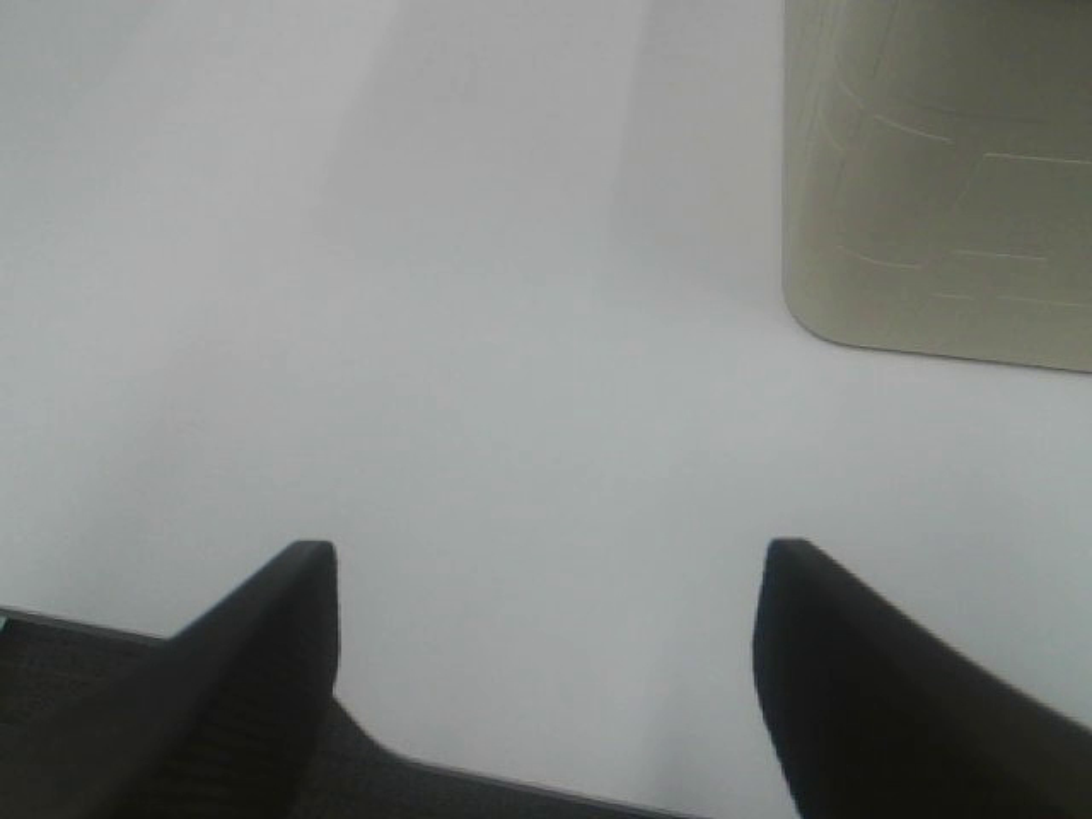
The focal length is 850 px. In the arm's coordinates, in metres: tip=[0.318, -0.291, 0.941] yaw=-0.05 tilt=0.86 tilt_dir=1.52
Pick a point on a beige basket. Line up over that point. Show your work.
Beige basket: pixel (937, 171)
Going straight down, the gripper lands at: (529, 749)
Gap right in the image ≈ 0.140 m
Gap up in the image ≈ 0.177 m
Image right, in the arm's axes = (cos(yaw), sin(yaw)) = (cos(-0.05), sin(-0.05)) = (0.999, -0.050)
Image up, in the arm's axes = (-sin(yaw), cos(yaw)) = (0.050, 0.999)
Move = gap right · image right + gap up · image up = 0.140 · (0.999, -0.050) + 0.177 · (0.050, 0.999) = (0.149, 0.170) m
New position = tip + move = (0.318, -0.291) + (0.149, 0.170) = (0.467, -0.121) m
Length of the move = √(0.149² + 0.170²) = 0.226 m
Lined up to begin with (within 0.02 m)? 0.226 ≥ 0.02, so no
